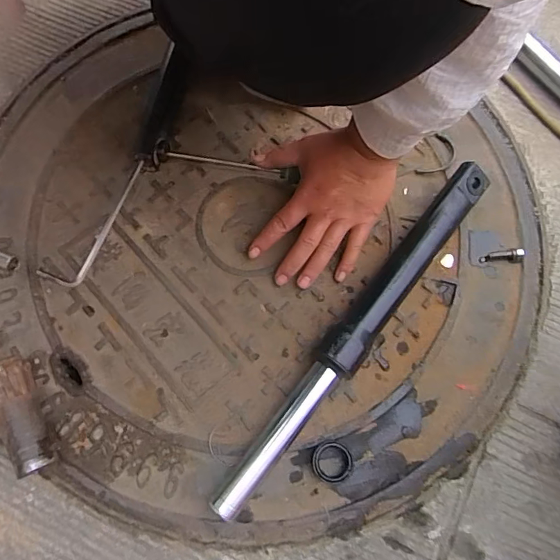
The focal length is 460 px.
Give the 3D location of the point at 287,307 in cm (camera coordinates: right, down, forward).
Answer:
(0.7, 2.8, 46.4)

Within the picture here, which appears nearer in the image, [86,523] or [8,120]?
[86,523]

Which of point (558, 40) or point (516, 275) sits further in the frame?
point (558, 40)

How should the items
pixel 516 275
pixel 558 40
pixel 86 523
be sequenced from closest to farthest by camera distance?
pixel 86 523, pixel 516 275, pixel 558 40

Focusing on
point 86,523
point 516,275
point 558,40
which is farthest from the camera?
point 558,40

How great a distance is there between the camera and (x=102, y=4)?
55.8cm

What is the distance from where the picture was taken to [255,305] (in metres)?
0.464

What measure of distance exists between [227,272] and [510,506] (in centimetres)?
33.9

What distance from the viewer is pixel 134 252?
1.544ft

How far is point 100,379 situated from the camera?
0.430 meters

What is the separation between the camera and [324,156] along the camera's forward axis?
0.442 m

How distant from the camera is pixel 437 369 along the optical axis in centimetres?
45.3

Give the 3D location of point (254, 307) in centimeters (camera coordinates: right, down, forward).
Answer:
(-2.6, 2.8, 46.3)

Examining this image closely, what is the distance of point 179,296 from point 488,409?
318 millimetres

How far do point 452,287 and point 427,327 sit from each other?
1.96 inches

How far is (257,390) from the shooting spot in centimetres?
43.9

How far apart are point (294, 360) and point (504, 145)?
0.340 m

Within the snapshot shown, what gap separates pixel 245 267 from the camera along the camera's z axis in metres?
0.474

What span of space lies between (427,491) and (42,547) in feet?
1.111

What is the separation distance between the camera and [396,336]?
461 millimetres

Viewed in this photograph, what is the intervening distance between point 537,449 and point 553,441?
0.060 feet

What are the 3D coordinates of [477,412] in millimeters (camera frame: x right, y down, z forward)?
(187, 126, 443)

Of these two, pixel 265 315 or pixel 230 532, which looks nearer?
pixel 230 532
